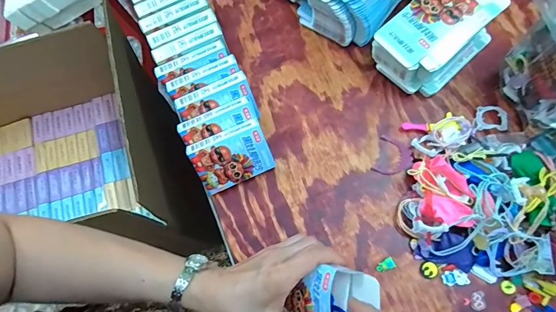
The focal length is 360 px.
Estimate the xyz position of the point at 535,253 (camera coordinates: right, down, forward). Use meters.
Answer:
(0.287, 0.108, 0.397)

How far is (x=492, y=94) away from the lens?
0.49 metres

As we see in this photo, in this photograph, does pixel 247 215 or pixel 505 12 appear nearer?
pixel 247 215

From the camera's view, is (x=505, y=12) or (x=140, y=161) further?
(x=140, y=161)

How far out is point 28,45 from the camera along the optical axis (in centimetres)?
53.5

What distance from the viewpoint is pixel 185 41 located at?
459mm

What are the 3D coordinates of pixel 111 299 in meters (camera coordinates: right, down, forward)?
(-0.157, 0.134, 0.335)

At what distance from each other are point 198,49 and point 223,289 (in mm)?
292

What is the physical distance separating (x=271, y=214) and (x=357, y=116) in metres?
0.18

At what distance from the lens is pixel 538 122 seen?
0.44 meters

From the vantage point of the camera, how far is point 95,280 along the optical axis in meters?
0.33

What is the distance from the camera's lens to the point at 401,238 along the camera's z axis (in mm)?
442

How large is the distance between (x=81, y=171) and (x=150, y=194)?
0.18 m

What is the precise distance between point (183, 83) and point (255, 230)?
207mm

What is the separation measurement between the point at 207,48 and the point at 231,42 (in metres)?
0.09

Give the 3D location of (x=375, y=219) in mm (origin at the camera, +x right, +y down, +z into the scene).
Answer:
(123, 80, 449)

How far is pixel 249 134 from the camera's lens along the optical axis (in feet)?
1.39

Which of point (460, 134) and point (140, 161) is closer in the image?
point (460, 134)

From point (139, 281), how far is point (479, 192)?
37.2 centimetres

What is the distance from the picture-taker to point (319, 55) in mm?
518

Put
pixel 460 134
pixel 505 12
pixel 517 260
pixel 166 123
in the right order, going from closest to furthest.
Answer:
pixel 517 260, pixel 460 134, pixel 505 12, pixel 166 123

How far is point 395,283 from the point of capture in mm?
425

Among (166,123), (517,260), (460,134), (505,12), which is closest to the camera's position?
(517,260)
